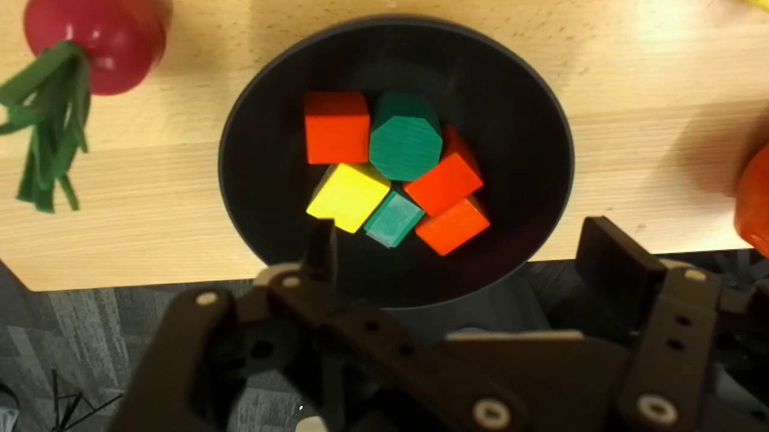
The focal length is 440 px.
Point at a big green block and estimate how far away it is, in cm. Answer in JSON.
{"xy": [406, 147], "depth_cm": 22.4}
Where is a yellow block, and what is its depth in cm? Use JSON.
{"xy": [349, 195], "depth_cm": 24.7}
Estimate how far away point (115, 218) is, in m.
0.31
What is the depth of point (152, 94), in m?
0.25
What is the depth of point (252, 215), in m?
0.23
